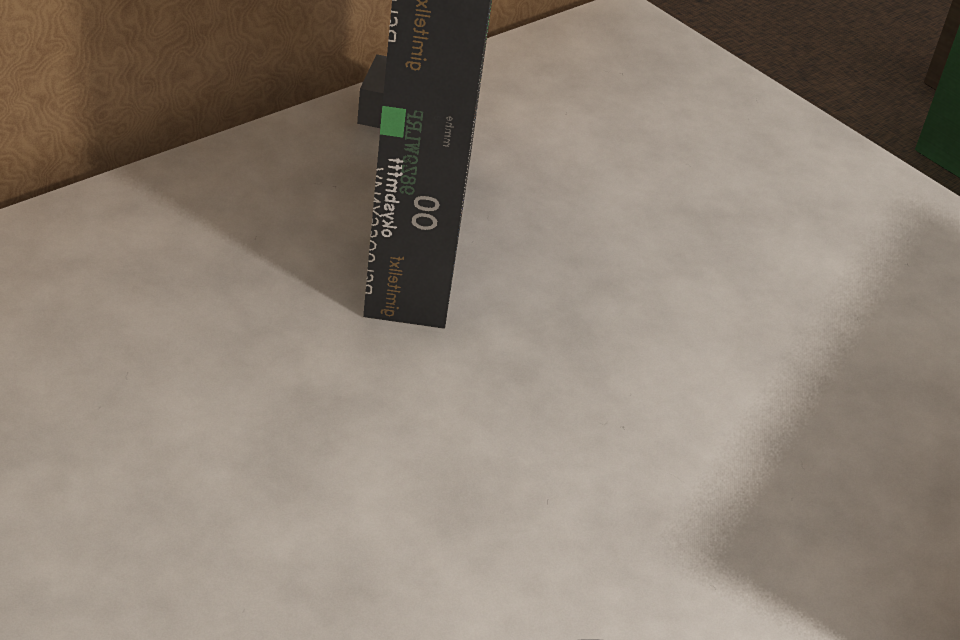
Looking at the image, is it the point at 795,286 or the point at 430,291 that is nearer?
the point at 430,291

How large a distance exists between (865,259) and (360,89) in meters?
0.382

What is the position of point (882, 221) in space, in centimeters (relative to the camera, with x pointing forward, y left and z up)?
(114.5, -29.4, 7.2)

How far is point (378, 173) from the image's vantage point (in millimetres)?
924

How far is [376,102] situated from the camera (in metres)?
1.146

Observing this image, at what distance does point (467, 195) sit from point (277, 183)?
133 millimetres

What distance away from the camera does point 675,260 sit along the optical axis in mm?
1081

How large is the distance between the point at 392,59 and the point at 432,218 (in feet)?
0.362

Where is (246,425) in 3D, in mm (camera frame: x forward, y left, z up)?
(913, 136, -61)

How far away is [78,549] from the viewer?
0.829 metres

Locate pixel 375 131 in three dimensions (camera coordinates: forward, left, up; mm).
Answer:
(1156, 77, 139)

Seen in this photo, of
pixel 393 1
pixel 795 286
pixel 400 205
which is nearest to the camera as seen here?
pixel 393 1

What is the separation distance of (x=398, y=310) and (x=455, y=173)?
0.371 feet

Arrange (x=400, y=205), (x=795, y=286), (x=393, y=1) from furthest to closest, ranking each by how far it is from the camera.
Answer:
1. (x=795, y=286)
2. (x=400, y=205)
3. (x=393, y=1)

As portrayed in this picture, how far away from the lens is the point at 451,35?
860 millimetres

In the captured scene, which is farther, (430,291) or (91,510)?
(430,291)

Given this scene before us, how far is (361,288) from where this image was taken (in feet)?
3.342

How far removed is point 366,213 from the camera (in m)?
1.080

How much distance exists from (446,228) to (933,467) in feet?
1.081

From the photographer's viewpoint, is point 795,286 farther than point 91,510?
Yes

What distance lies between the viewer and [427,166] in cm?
91.8

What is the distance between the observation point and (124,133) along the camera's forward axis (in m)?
1.107

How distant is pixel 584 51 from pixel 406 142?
0.409 metres
